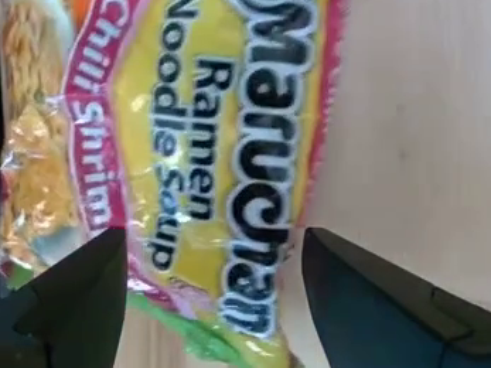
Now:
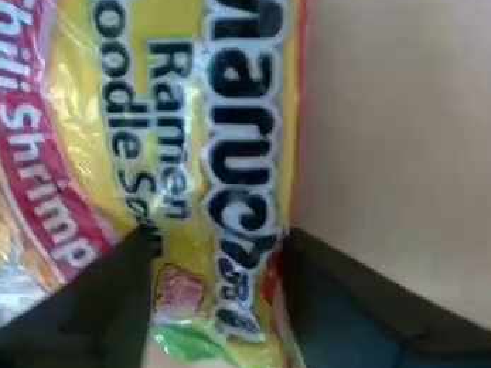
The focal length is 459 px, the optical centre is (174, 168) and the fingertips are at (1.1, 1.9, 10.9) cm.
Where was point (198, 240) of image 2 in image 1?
[217, 236]
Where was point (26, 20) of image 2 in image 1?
[115, 35]
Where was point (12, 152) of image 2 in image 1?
[85, 141]
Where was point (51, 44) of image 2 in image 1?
[126, 53]
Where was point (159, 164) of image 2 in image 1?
[188, 164]
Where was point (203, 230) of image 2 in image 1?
[222, 224]
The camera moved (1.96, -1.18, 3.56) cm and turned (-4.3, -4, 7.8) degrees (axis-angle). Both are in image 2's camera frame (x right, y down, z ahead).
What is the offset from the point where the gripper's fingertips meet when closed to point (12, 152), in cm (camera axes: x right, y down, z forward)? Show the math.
In image 1: (85, 141)
Lens distortion: small
Without the rotation = (85, 141) rotated by (4.3, 4, -7.8) degrees = (112, 117)
Parallax in x = 112 - 12 = 100 px
Pixels from centre = 112 - 174 = -62 px
Depth = (focal length * move right - pixels from centre * move ahead) / parallax = (459 * 1.96 - (-62) * 3.56) / 100 = (899.64 - (-220.72)) / 100 = 1120.36 / 100 = 11.2 cm
Right of the camera = (x - centre x) * depth / focal length = (12 - 174) * 11.2 / 459 = -4.0 cm
Down from the camera = (y - centre y) * depth / focal length = (152 - 168) * 11.2 / 459 = -0.4 cm
Offset = (right, down, depth) - fingertips = (-4.0, -0.4, 11.2) - (1.1, 1.9, 10.9) = (-5.1, -2.3, 0.3) cm
Between the fingers? no
